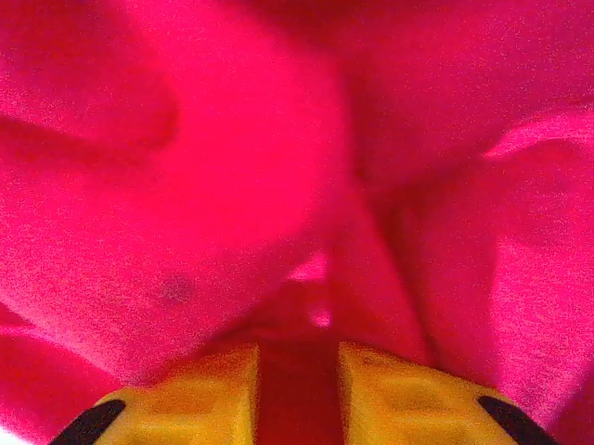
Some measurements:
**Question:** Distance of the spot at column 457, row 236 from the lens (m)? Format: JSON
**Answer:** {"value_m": 0.073}

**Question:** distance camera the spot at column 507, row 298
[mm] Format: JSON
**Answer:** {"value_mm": 71}

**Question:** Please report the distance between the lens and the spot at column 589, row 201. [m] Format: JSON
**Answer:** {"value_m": 0.063}

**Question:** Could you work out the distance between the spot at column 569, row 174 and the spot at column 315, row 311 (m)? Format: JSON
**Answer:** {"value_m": 0.058}

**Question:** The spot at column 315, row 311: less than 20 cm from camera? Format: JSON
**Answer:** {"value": true}

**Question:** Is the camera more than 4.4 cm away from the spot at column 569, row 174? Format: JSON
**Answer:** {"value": true}

